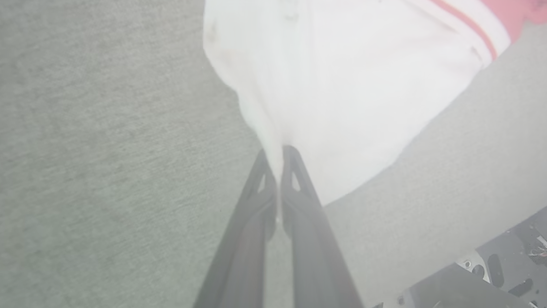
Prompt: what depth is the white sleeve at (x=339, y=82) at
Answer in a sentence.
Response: The distance between the lens and the white sleeve at (x=339, y=82) is 0.111 metres.

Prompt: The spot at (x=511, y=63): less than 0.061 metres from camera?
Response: Nope

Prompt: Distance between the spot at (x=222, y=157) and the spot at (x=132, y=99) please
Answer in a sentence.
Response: As the crow flies, the spot at (x=222, y=157) to the spot at (x=132, y=99) is 0.041 metres.

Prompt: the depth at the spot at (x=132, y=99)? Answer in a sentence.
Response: From the lens, the spot at (x=132, y=99) is about 0.108 metres away.

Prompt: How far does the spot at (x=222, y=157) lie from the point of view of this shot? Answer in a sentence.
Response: The depth of the spot at (x=222, y=157) is 0.118 metres.

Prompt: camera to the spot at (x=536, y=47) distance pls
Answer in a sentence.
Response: Relative to the camera, the spot at (x=536, y=47) sits at a depth of 0.133 metres.

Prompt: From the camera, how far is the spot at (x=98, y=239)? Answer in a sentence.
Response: Along the camera's viewing axis, the spot at (x=98, y=239) is 0.116 metres out.

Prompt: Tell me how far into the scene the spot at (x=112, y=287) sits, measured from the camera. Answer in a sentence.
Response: In camera coordinates, the spot at (x=112, y=287) has a depth of 0.122 metres.

